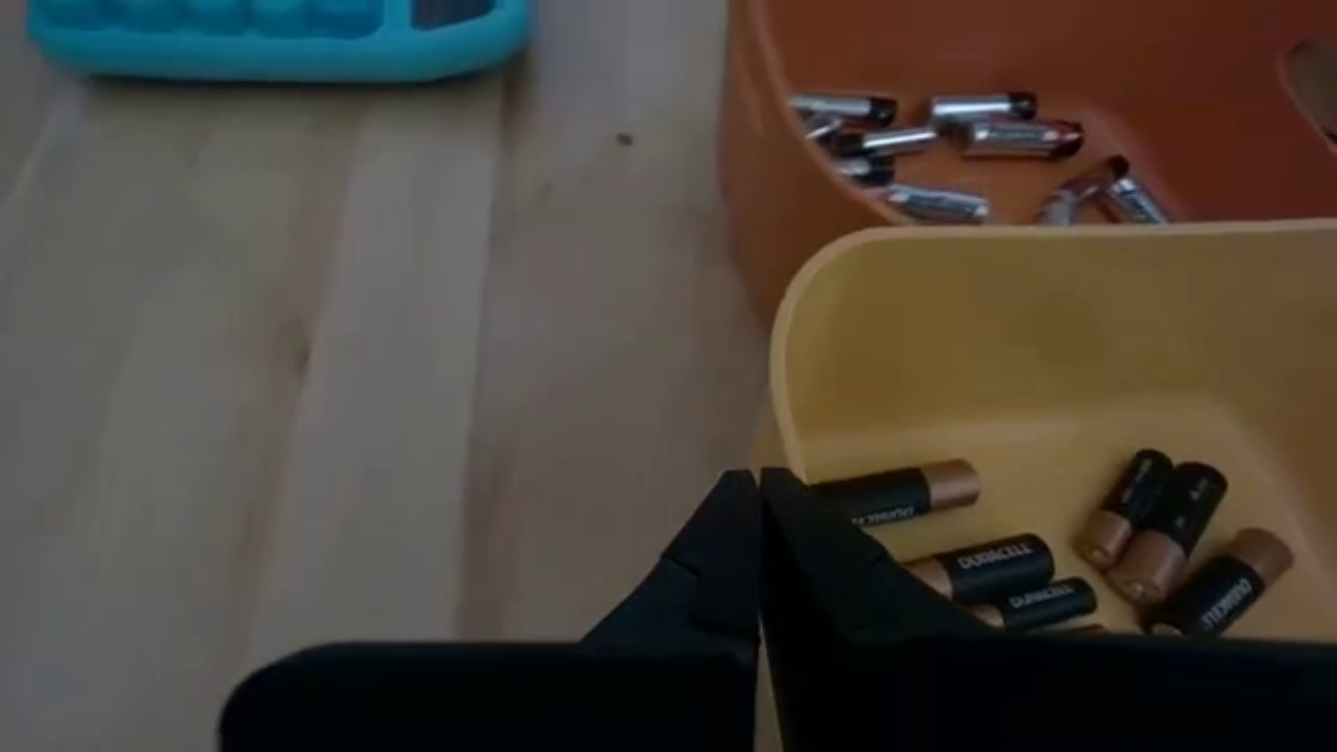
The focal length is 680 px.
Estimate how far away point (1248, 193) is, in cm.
24.1
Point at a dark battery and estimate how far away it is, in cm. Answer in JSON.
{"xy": [1101, 542], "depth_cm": 18.6}
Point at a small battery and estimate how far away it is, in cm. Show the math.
Pixel: (999, 567)
Edges: (975, 547), (987, 597)
Size in the image = sqrt((987 - 975)^2 + (597 - 547)^2) = 51 px
True size: about 1.3 cm
Distance from the camera = focal length * true size / size in the image = 680 * 1.3 / 51 = 17.3 cm
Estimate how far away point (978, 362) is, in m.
0.176
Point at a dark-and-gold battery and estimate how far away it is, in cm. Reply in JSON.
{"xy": [1223, 588], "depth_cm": 18.0}
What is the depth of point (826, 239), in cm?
16.4
